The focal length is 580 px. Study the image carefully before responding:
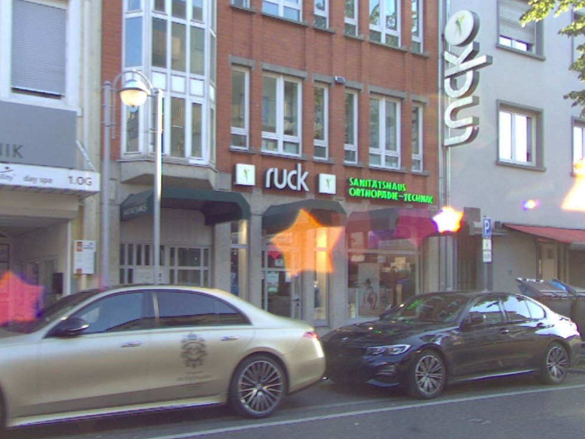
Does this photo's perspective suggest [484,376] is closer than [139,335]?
No

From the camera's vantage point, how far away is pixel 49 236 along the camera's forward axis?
10610 millimetres

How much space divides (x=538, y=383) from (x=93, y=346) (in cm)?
674

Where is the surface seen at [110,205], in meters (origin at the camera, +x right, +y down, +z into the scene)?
(-3.29, -0.26, 10.18)

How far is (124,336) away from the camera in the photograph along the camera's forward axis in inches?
224

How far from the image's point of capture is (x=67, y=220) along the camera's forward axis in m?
9.74

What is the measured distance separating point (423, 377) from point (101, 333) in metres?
4.54

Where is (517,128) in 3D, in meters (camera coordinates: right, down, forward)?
(6.24, -2.43, 18.12)

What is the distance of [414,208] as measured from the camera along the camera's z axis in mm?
12982

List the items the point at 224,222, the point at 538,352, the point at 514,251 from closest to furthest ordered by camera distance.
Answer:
the point at 538,352 < the point at 224,222 < the point at 514,251

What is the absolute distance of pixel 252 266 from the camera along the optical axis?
1198 centimetres

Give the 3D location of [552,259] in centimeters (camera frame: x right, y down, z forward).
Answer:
(771, 123, 1920)

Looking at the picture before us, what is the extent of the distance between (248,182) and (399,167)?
4330 millimetres

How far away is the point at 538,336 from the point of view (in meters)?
9.84

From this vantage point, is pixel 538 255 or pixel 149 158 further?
pixel 538 255

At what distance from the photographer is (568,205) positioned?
19043 mm

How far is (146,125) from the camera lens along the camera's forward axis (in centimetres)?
1038

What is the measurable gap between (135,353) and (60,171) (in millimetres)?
4037

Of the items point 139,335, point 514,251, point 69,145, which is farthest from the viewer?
point 514,251

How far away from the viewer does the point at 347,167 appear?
45.3 feet

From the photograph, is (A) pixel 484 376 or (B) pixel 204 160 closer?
(A) pixel 484 376

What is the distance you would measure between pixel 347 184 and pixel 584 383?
604 cm

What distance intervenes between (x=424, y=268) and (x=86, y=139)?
8.88 m
